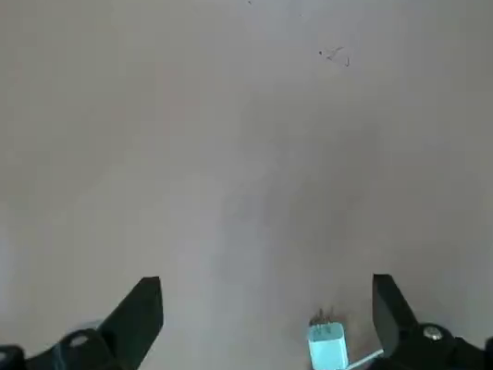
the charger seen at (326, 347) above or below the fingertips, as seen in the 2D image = Below.
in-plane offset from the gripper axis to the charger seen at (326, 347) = 4.9 cm right and 19.3 cm down.
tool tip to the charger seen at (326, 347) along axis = 22.6 cm.
